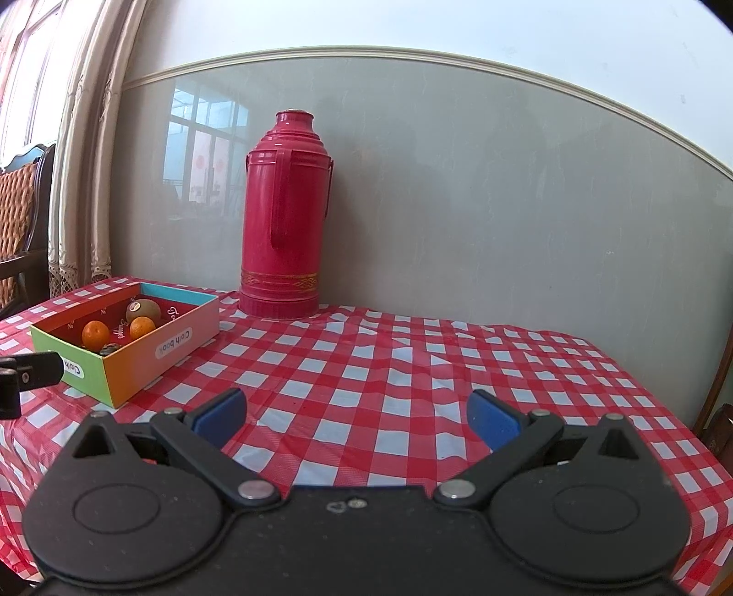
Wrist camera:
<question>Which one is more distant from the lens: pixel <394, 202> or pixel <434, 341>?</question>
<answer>Pixel <394, 202> is further away.</answer>
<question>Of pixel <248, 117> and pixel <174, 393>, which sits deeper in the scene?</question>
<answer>Pixel <248, 117> is more distant.</answer>
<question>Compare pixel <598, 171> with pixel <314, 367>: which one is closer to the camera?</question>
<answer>Pixel <314, 367> is closest.</answer>
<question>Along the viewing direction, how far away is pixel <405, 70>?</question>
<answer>Depth: 576 mm.</answer>
